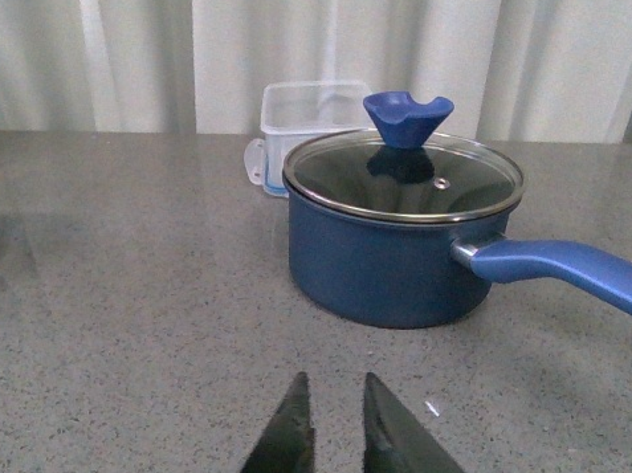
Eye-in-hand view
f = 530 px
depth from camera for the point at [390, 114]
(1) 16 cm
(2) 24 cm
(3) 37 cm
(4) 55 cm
3
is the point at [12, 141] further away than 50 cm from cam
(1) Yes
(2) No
1
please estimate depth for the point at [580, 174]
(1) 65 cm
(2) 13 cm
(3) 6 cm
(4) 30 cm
1
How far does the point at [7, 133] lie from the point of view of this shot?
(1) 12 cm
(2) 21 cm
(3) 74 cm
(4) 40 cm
3
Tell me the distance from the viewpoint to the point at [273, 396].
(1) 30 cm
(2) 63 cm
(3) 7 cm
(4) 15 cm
1
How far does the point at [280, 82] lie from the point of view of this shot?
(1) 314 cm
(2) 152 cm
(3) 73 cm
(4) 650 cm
3
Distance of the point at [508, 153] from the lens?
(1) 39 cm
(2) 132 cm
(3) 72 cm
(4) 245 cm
3
